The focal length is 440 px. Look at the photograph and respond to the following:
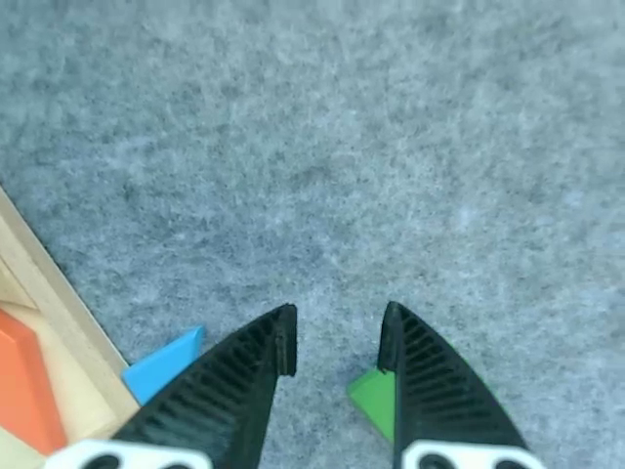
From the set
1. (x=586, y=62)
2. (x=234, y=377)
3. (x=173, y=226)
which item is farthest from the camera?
(x=173, y=226)

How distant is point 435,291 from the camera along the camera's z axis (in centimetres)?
14.5

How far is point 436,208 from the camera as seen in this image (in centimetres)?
14.1

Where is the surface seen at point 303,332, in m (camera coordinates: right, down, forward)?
(-0.007, 0.034, 0.152)

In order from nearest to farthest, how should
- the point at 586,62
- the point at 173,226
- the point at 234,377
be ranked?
the point at 234,377 → the point at 586,62 → the point at 173,226

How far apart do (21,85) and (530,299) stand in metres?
0.184

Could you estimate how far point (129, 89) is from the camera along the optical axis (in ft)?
0.479

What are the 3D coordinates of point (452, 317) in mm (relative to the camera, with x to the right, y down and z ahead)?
(43, 27, 146)

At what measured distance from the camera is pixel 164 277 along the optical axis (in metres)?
0.155

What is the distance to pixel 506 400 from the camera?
5.87 inches

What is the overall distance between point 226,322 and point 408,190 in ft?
0.256

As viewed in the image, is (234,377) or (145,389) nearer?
(234,377)

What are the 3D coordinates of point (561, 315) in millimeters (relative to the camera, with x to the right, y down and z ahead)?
(76, 26, 142)

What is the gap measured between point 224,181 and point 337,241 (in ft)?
0.141

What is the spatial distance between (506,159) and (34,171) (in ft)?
0.519

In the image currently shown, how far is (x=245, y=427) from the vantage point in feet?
0.274

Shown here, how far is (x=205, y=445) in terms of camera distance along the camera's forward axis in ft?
0.255

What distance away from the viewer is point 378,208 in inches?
5.62

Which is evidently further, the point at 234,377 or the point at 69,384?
the point at 69,384

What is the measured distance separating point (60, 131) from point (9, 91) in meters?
0.023

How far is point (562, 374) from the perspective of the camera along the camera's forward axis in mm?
146

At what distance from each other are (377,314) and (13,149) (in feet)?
0.455

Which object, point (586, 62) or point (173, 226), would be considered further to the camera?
point (173, 226)
